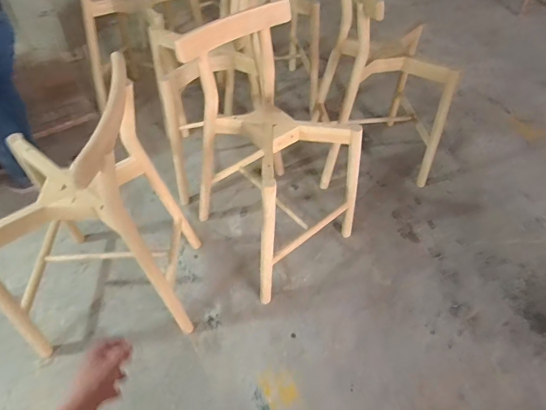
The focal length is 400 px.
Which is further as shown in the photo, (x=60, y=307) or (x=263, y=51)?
(x=60, y=307)

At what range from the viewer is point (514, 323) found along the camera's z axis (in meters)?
1.442

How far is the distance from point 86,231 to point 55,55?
4.222 feet

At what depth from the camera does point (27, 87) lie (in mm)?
2326

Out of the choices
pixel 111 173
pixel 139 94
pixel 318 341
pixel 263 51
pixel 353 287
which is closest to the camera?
pixel 111 173

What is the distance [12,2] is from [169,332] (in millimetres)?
1990

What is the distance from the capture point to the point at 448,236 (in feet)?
5.824

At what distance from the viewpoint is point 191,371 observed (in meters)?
1.318

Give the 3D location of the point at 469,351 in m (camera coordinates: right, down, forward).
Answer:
(0.697, 0.520, 1.376)

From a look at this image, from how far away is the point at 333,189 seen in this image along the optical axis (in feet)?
5.783

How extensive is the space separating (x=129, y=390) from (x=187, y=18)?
1.762 meters

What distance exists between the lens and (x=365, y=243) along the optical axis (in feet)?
5.561

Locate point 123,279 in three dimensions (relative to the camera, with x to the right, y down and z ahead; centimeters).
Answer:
(-56.0, 28.2, 151.6)

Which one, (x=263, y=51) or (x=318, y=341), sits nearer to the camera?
(x=263, y=51)

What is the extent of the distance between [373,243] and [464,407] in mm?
686

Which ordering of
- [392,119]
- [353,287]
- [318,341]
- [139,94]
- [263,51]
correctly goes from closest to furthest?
[263,51]
[318,341]
[353,287]
[392,119]
[139,94]

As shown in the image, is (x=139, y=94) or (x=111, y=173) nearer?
(x=111, y=173)

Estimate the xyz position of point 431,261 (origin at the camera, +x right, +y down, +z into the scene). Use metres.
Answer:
(0.656, 0.231, 1.609)

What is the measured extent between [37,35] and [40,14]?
114mm

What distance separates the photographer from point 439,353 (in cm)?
136.2

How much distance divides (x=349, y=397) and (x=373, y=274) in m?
0.489

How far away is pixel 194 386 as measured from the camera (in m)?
1.291

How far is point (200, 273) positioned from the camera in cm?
160.4
